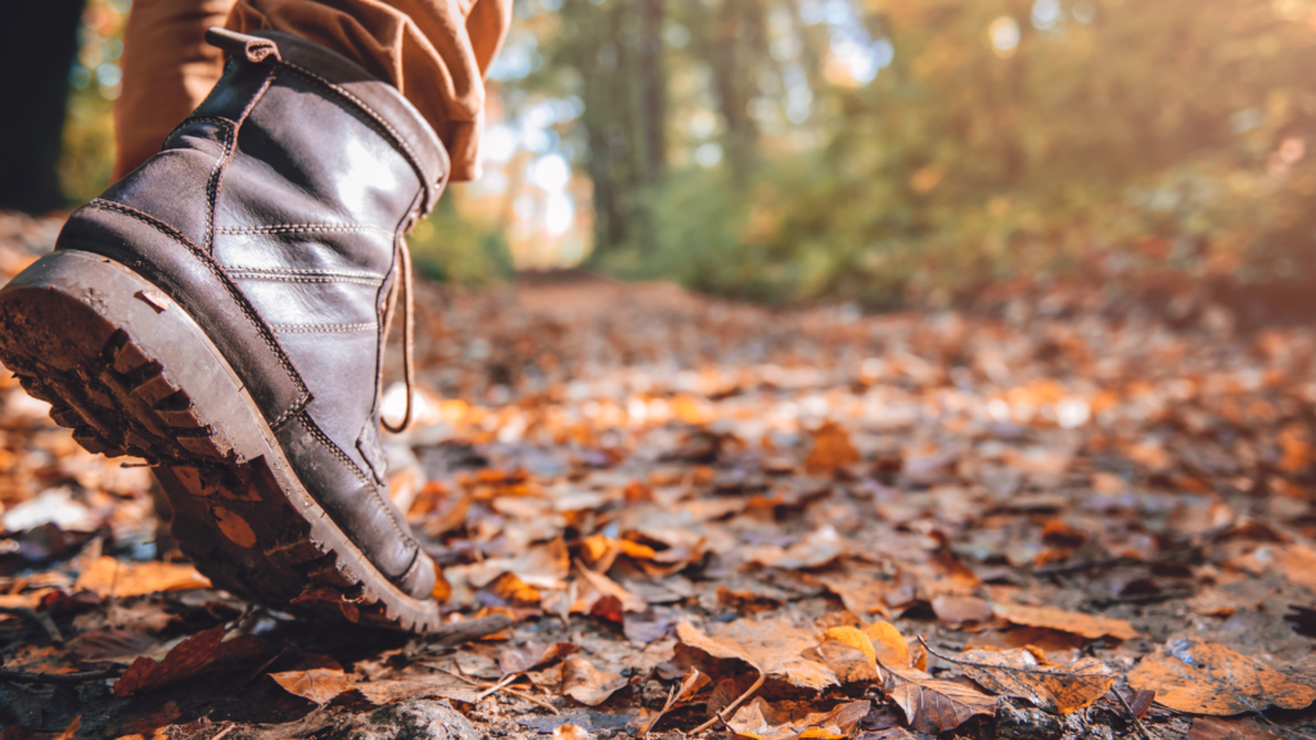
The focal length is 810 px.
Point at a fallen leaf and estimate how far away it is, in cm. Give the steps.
Location: (1037, 678)
Edge pixels: (933, 653), (1108, 690)
Size in the image = √((1108 - 933)² + (690 - 653)²) = 179 px
Real size ≈ 8.1 cm
Distance from the camera = focal length × real size / size in the image = 810 × 8.1 / 179 = 36.7 cm
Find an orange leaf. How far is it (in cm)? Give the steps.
Location: (184, 662)
Edge pixels: (115, 685), (255, 639)
Size in the image = √((255 - 115)² + (685 - 639)²) = 147 px
Real size ≈ 6.6 cm
Distance from the camera = focal length × real size / size in the image = 810 × 6.6 / 147 = 36.4 cm
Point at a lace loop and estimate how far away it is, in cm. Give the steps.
Location: (406, 332)
Edge pixels: (404, 237), (404, 429)
Size in the image = 429 - 237 = 192 px
Real size ≈ 11.1 cm
Distance from the camera = focal length × real size / size in the image = 810 × 11.1 / 192 = 46.8 cm
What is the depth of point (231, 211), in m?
0.36
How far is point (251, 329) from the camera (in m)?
0.35
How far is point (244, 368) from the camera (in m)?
0.35
